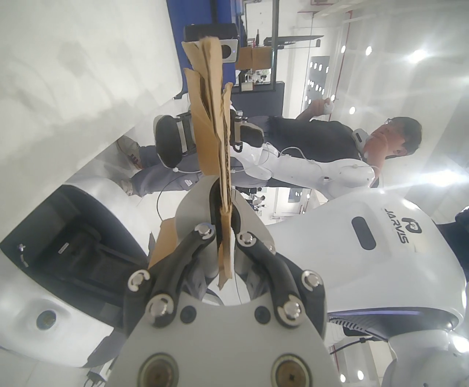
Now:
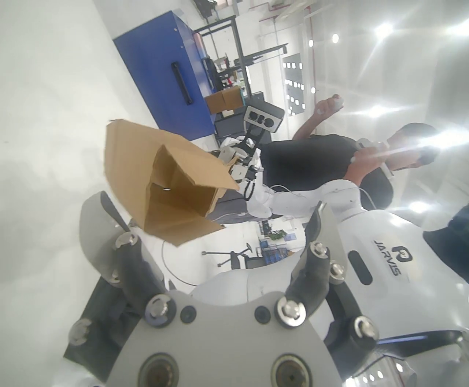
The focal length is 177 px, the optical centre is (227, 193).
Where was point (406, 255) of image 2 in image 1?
[416, 228]
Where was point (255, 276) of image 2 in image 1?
hidden
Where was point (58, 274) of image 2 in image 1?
[34, 131]
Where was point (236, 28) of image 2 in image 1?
[277, 1]
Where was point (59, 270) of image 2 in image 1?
[37, 128]
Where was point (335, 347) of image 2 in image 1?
on the gripper
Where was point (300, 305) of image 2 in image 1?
on the gripper
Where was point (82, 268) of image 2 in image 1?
[64, 144]
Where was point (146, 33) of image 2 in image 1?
out of view
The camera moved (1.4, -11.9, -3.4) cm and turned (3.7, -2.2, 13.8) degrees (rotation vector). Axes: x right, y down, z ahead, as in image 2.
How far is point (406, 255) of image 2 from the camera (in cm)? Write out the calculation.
Match in image 1: (416, 228)
Lens distortion: too large to triangulate
Depth by eye ~ 30.3 cm
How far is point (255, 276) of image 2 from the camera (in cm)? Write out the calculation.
Match in image 1: hidden, so can't triangulate
Depth by eye ~ 48.6 cm
